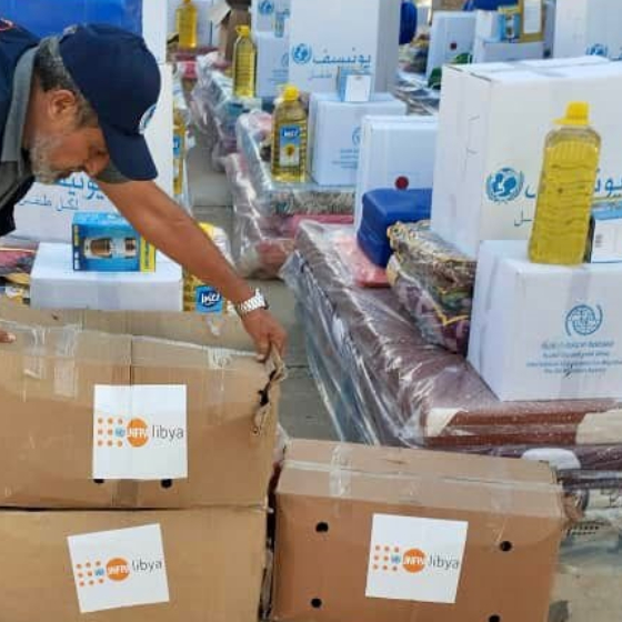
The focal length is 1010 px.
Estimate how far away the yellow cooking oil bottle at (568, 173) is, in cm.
192.2
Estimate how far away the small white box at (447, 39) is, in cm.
564.5
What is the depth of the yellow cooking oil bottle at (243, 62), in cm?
532.4
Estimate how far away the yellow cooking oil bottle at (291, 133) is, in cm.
376.6
